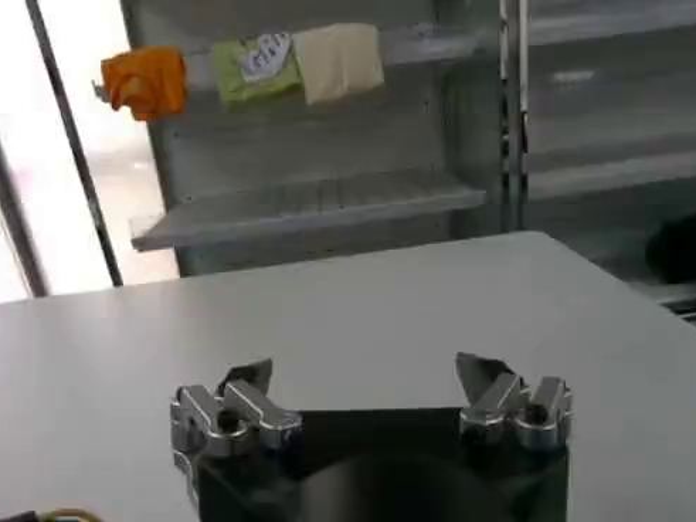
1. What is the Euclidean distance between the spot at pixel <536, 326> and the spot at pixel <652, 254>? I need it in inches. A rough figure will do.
55 in
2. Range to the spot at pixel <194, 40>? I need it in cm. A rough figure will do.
144 cm
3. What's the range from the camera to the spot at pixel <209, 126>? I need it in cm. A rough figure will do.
148 cm
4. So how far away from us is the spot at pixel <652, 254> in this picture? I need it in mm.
1522 mm
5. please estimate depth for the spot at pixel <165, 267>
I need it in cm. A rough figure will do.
182 cm
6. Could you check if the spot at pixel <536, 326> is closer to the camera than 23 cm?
no
